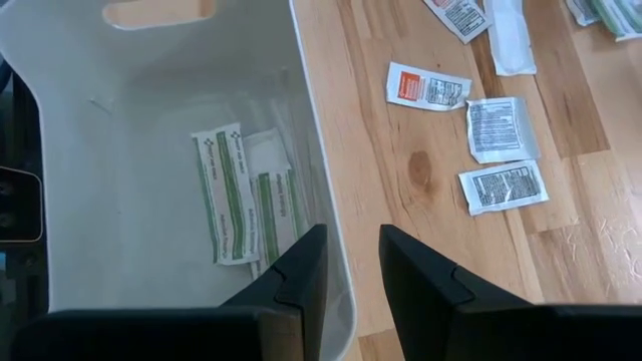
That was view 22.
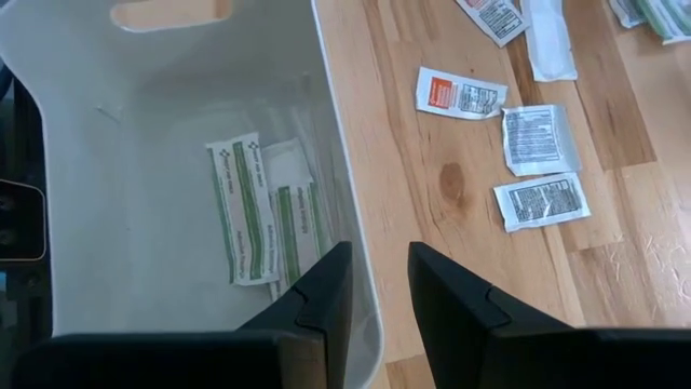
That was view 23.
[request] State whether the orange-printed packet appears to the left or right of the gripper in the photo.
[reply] right
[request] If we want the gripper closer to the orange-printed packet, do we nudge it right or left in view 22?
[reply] right
